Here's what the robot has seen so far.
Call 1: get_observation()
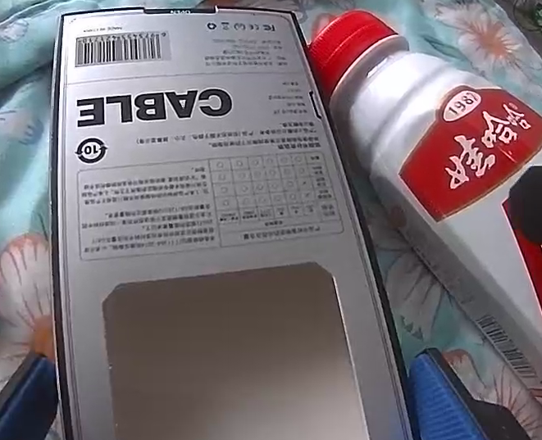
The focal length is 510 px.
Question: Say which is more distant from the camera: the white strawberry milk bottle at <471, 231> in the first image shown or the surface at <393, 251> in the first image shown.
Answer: the surface at <393, 251> in the first image shown

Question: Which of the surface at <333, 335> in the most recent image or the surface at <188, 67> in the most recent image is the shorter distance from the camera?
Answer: the surface at <333, 335> in the most recent image

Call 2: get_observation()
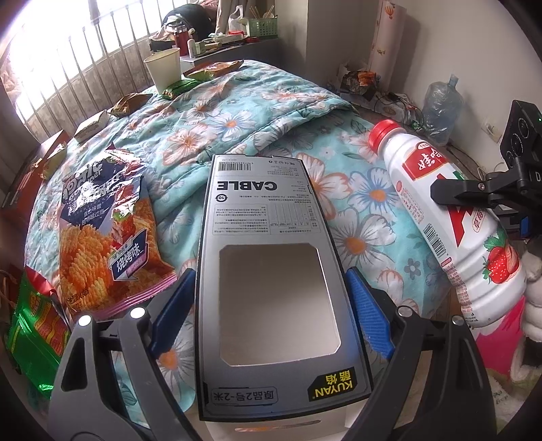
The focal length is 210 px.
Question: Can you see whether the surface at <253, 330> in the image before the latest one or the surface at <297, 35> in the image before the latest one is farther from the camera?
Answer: the surface at <297, 35> in the image before the latest one

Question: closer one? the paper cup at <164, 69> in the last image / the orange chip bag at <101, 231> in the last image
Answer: the orange chip bag

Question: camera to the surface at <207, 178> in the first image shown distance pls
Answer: ~5.1 in

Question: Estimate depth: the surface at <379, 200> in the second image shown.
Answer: ~7.1 in

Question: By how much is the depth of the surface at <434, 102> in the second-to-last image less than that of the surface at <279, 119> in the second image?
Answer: 3.3 in

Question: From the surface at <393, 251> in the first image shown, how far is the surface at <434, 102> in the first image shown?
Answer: ~2.0 in

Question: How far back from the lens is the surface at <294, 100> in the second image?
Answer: ~9.9 in

